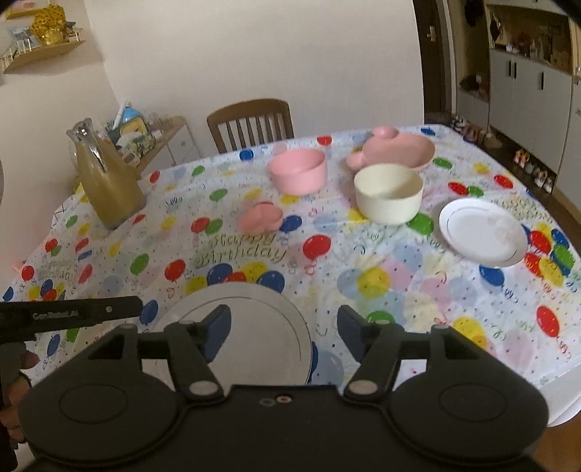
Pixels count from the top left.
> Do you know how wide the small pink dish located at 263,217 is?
7.9 cm
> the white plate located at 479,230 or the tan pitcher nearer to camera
the white plate
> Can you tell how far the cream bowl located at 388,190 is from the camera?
44.0 cm
